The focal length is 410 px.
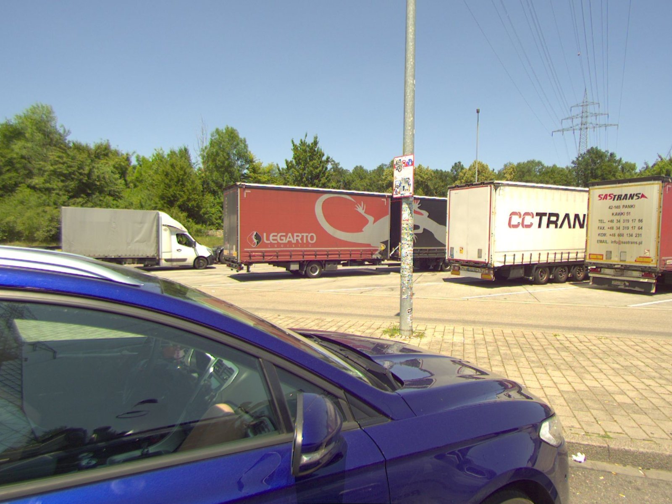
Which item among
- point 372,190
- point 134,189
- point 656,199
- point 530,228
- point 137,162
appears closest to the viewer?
point 656,199

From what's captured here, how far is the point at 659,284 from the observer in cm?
1640

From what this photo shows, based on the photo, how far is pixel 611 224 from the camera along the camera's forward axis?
15106 mm

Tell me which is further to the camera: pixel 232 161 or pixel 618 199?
pixel 232 161

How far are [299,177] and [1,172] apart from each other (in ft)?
91.9

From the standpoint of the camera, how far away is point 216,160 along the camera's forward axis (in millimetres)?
40784

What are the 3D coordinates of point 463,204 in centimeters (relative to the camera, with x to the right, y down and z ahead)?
(524, -187, 1677)

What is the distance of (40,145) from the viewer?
4236 cm

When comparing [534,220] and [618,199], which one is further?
[534,220]

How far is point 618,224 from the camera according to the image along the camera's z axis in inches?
585

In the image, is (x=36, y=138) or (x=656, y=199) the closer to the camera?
(x=656, y=199)

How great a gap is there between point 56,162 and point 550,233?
1536 inches

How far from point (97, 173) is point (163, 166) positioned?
6.29 m

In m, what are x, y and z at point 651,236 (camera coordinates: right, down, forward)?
(10.71, -0.52, 13.63)

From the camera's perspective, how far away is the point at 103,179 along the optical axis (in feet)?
126

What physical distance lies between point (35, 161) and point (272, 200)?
31.9 m

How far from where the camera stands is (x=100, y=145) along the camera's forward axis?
4506 centimetres

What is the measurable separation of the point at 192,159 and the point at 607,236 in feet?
135

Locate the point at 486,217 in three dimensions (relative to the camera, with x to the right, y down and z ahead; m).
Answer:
(5.66, -1.24, 15.37)

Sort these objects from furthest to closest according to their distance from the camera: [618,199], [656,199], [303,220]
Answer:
[303,220] → [618,199] → [656,199]

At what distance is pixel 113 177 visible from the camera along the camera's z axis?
41111 mm

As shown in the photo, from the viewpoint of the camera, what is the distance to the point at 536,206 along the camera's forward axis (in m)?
16.8

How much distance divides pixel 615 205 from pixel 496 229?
4.29 meters
